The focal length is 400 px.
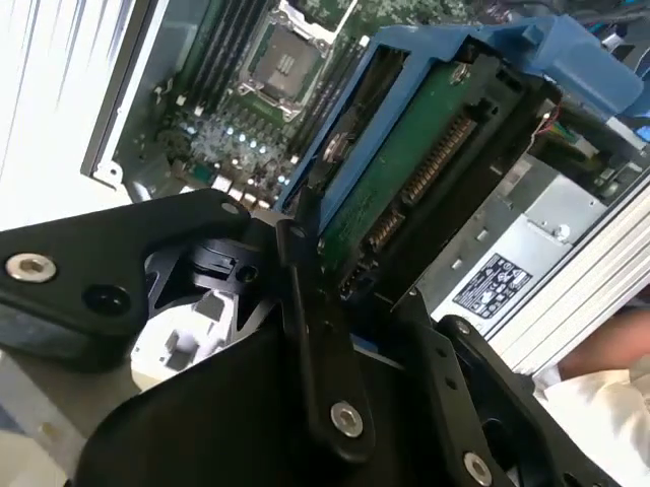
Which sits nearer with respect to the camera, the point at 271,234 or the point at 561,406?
the point at 271,234

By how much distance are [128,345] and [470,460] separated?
0.06 metres

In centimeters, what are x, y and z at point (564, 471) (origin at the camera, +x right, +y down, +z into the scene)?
(4.6, 4.4, 7.7)

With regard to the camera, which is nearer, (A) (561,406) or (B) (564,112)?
(B) (564,112)

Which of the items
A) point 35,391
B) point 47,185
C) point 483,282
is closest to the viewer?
point 35,391

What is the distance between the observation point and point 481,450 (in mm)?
71

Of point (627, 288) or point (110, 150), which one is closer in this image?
point (110, 150)

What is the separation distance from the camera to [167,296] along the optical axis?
0.09 metres

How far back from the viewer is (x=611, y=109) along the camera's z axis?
80 millimetres

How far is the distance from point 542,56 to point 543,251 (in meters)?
0.34

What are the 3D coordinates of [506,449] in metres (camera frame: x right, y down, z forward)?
(0.041, 0.046, 0.090)

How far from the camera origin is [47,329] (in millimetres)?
57

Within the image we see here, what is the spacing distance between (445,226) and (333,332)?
0.04 metres

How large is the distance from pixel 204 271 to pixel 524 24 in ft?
0.30

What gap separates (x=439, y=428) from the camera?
72mm

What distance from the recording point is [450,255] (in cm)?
42.1

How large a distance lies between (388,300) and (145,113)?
364 mm

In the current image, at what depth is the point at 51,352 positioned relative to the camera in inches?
2.31

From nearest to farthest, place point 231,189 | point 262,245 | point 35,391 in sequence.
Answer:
point 35,391, point 262,245, point 231,189

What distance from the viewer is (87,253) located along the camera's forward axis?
0.227 feet

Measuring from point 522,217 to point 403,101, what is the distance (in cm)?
28.6

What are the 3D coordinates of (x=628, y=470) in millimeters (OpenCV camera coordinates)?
(542, 400, 715)

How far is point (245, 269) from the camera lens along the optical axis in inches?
4.15
